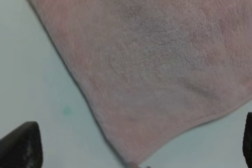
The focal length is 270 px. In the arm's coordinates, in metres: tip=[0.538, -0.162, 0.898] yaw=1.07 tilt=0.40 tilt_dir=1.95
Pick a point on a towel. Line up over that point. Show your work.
Towel: at (153, 46)
Spot straight below the gripper: (100, 83)
Gap right in the picture ≈ 0.049 m
Gap up in the picture ≈ 0.035 m
Picture right, in the arm's axes = (cos(yaw), sin(yaw)) = (cos(1.07), sin(1.07)) = (0.480, 0.877)
Picture up, in the arm's axes = (-sin(yaw), cos(yaw)) = (-0.877, 0.480)
Move = gap right × picture right + gap up × picture up = 0.049 × (0.480, 0.877) + 0.035 × (-0.877, 0.480) = (-0.007, 0.060) m
Target = tip + move = (0.538, -0.162) + (-0.007, 0.060) = (0.531, -0.102) m
Distance to move = √((-0.007)² + 0.060²) = 0.060 m
Lined up to begin with (within 0.02 m)? 0.060 ≥ 0.02, so no
